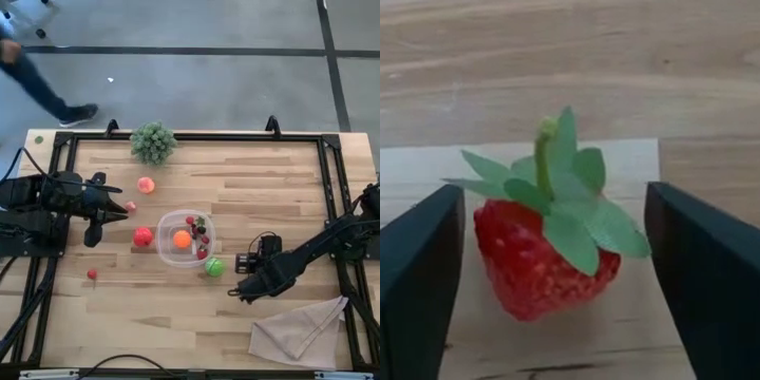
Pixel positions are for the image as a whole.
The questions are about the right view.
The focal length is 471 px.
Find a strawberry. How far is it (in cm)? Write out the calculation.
Pixel: (537, 258)
Opposite edges: (478, 246), (603, 193)
Apparent size = √((603 − 478)² + (246 − 193)²) = 136 px
Real size ≈ 2.9 cm
Distance = focal length × real size / apparent size = 471 × 2.9 / 136 = 10.0 cm
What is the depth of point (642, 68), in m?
0.12
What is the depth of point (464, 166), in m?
0.12
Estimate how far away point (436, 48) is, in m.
0.13
